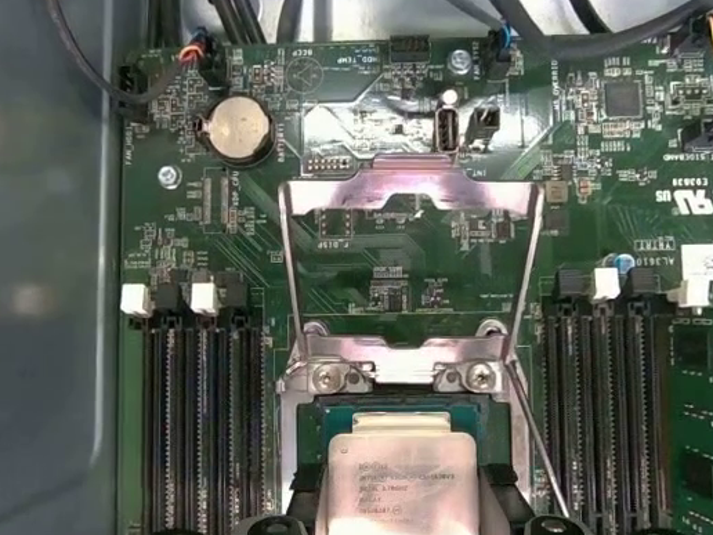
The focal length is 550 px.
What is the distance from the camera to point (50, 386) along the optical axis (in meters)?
0.146

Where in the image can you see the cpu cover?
(409, 192)

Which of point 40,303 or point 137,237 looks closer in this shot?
point 40,303

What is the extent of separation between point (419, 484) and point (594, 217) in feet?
0.320

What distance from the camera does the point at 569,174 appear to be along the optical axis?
0.560 ft

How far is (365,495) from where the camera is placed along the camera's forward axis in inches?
6.12

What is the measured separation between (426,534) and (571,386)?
0.201 feet

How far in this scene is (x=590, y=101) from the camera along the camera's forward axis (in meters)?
0.174

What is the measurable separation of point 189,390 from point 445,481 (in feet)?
0.269

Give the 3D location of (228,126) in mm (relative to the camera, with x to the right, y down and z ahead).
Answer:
(-40, -44, 174)

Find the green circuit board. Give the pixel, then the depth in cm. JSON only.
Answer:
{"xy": [348, 101], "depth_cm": 17.8}

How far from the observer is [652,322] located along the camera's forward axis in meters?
0.161

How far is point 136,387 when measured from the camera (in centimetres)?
17.2

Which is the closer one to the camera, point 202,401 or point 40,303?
point 40,303

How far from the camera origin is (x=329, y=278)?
17.4 cm

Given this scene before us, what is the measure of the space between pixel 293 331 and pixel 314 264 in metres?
0.022

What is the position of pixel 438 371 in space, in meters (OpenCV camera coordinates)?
(0.024, 0.031, 0.162)

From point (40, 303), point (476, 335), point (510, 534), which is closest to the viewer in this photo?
point (510, 534)

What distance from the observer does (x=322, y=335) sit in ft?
0.560
